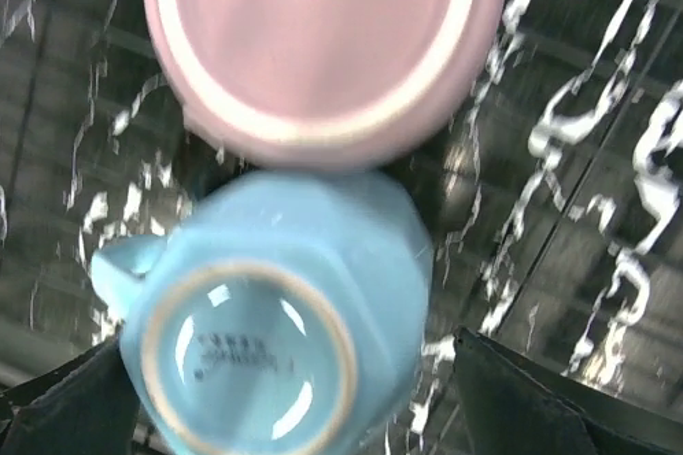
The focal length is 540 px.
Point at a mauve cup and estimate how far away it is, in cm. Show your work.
Position in the image: (313, 54)
Edges: (158, 54), (486, 54)
Apparent span = 486 - 158 = 328 px
True span ≈ 7.4 cm
Distance from the camera = focal length · true span / apparent span = 540 · 7.4 / 328 = 12.2 cm
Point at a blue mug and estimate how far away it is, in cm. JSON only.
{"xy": [273, 315], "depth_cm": 11.0}
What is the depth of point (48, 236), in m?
0.27
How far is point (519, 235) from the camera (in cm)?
22.4
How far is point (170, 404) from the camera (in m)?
0.12
